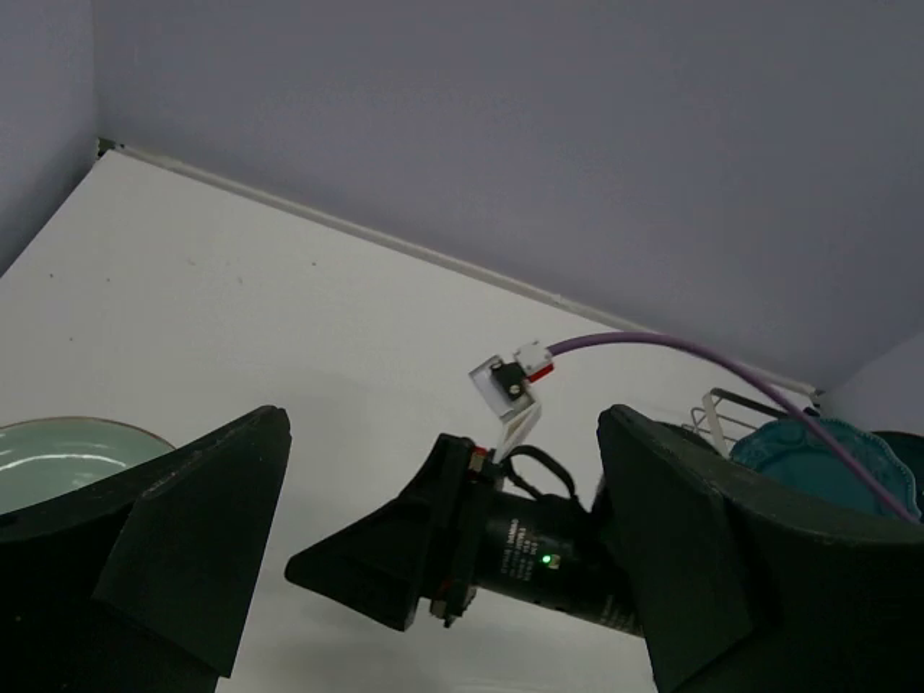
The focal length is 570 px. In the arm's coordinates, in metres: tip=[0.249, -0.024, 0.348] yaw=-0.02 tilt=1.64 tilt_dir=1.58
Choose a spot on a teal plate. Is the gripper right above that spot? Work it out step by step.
Teal plate: at (52, 458)
Going straight down, the gripper lands: below the picture
Gap right in the picture ~ -0.174 m
Gap up in the picture ~ 0.129 m
Picture right, in the arm's axes = (cos(yaw), sin(yaw)) = (cos(-0.02), sin(-0.02)) = (1.000, -0.020)
Picture up, in the arm's axes = (-sin(yaw), cos(yaw)) = (0.020, 1.000)
Move = gap right * picture right + gap up * picture up = -0.174 * (1.000, -0.020) + 0.129 * (0.020, 1.000) = (-0.171, 0.132) m
New position = tip + move = (0.249, -0.024) + (-0.171, 0.132) = (0.078, 0.108) m
Distance to move = sqrt((-0.171)**2 + 0.132**2) = 0.216 m
Lined up (within 0.02 m)? 0.216 >= 0.02, so no
